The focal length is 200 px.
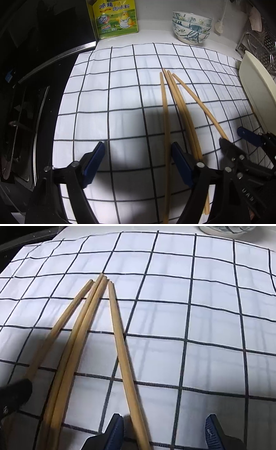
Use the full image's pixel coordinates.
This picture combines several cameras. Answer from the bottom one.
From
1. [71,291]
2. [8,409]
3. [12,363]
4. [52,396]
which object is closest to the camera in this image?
[8,409]

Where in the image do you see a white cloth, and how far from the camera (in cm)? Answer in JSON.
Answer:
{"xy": [229, 313], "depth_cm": 16.8}

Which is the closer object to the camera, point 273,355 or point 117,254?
point 273,355

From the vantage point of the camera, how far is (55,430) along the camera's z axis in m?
0.122

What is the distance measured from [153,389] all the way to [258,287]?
158 mm

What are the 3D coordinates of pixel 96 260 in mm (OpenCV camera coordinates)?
(-51, -94, 231)

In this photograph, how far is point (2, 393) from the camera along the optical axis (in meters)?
0.108

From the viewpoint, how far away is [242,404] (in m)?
0.120

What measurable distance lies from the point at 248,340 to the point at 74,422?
0.484 ft

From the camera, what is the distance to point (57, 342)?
0.168 meters

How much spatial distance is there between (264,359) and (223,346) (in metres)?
0.036

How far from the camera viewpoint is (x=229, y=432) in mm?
110

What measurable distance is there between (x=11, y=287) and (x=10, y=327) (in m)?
0.075

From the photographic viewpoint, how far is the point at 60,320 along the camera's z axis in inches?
7.13

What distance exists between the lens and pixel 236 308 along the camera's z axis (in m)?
0.171

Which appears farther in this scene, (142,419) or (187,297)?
(187,297)

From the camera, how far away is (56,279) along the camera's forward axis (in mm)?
222

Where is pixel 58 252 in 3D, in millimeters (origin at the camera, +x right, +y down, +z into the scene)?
(-113, -123, 255)
